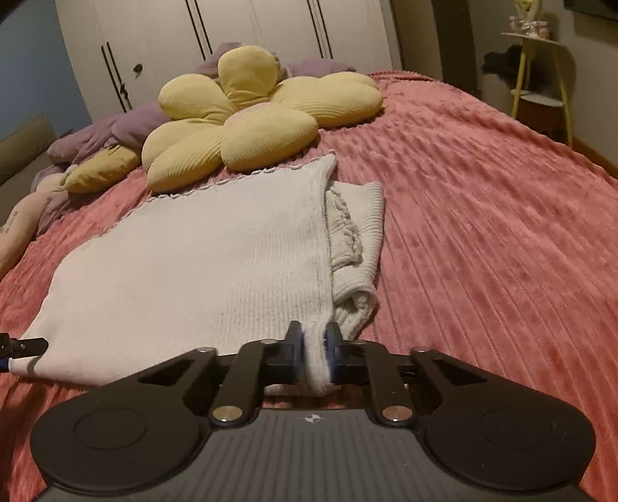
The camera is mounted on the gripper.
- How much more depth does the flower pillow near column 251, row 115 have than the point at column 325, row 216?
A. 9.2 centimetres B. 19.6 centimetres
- B
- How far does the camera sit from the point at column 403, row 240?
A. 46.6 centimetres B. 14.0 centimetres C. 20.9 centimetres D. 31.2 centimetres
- C
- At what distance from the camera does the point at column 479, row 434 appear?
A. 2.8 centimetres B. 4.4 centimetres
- B
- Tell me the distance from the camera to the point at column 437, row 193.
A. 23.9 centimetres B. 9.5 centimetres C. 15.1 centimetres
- A
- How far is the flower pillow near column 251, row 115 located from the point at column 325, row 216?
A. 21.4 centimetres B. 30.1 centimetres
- B
